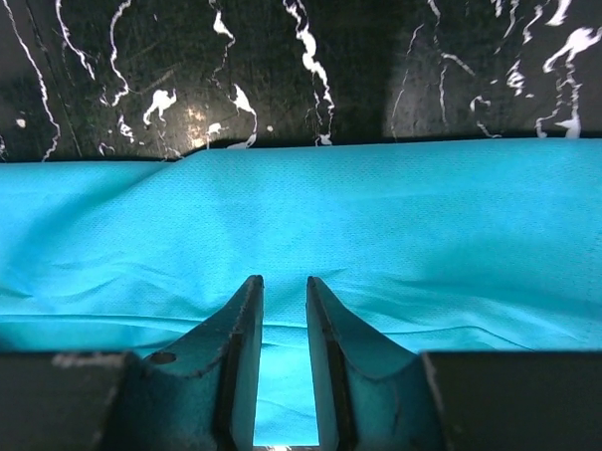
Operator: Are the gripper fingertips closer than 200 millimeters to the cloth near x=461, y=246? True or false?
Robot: True
